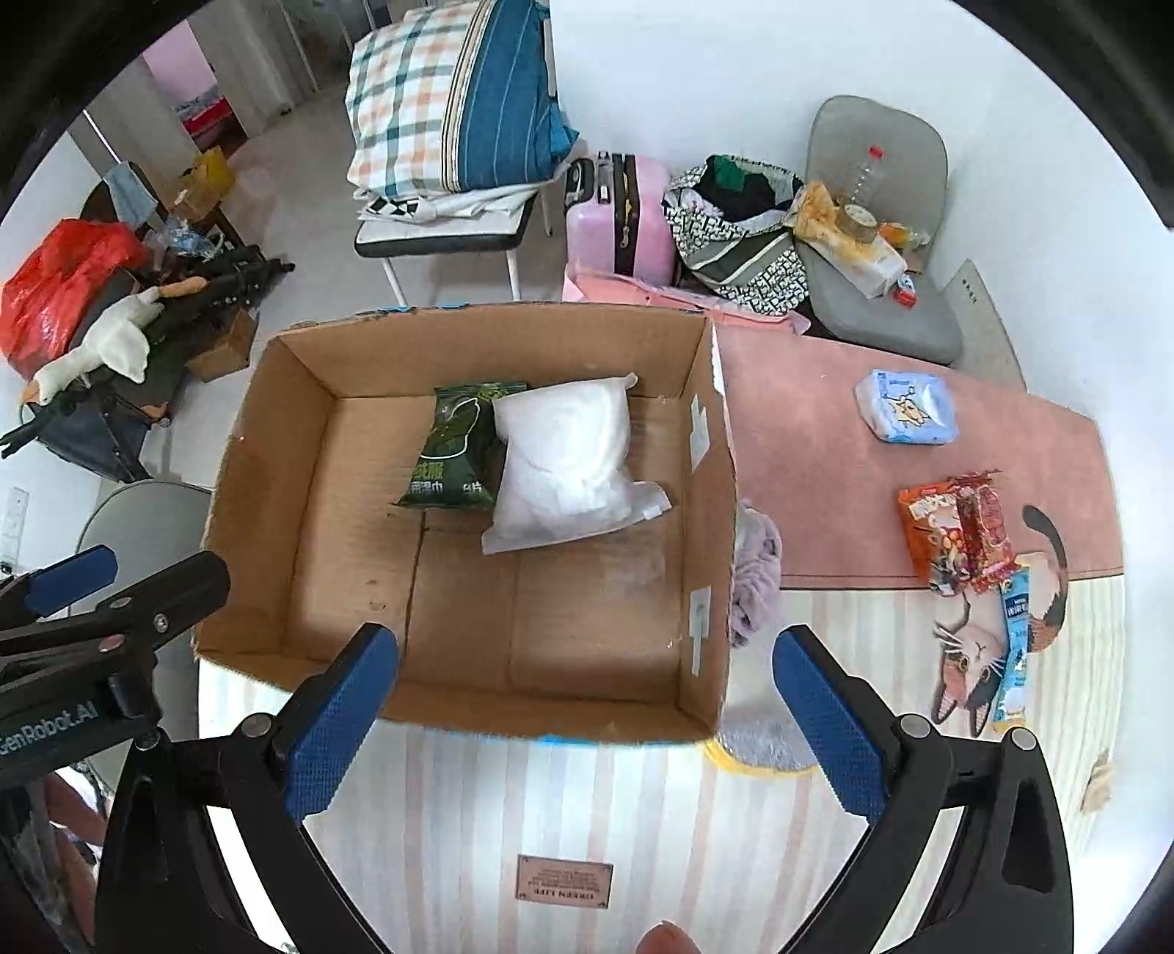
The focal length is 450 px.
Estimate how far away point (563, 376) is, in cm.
34.3
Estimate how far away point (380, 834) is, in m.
0.270
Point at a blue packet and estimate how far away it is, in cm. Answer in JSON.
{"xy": [902, 405], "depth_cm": 33.1}
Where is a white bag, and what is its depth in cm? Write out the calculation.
Position in the image: (564, 481)
Edge pixels: (549, 387), (578, 537)
Apparent size = √((578 − 549)² + (537 − 387)²) = 153 px
True size ≈ 10.5 cm
Distance from the camera = focal length × true size / apparent size = 450 × 10.5 / 153 = 30.9 cm
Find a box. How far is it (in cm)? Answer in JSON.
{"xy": [596, 641], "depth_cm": 30.9}
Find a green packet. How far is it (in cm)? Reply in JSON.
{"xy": [458, 468], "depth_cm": 30.0}
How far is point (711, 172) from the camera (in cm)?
81.6
